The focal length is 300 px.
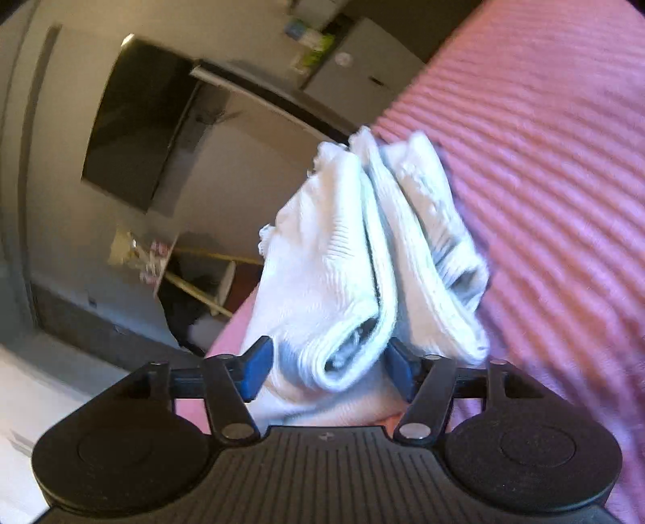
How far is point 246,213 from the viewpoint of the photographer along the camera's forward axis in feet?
5.890

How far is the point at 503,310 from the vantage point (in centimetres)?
13.2

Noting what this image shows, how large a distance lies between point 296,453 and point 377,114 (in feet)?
4.029

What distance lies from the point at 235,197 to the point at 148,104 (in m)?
0.781

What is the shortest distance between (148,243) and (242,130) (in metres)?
0.908

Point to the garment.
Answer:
(343, 250)

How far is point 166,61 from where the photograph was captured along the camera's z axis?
41.80 inches

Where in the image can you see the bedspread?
[544, 161]

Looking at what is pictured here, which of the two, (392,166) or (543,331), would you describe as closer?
(543,331)

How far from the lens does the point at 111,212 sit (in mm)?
1599

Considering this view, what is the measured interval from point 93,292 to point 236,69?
2.144m

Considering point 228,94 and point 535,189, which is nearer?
point 535,189

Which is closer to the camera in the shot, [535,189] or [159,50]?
[535,189]

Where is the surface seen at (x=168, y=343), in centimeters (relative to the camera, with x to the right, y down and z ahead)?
(-147.9, 65.0, 246.3)

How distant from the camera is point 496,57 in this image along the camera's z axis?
171 mm

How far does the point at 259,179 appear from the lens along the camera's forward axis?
5.475 ft

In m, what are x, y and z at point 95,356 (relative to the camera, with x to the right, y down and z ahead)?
(-2.585, 0.931, 2.509)

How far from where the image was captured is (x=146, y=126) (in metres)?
1.259

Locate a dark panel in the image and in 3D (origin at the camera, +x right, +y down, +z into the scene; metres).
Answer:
(137, 121), at (-1.024, -0.814, 1.229)

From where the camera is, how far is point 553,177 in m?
0.118
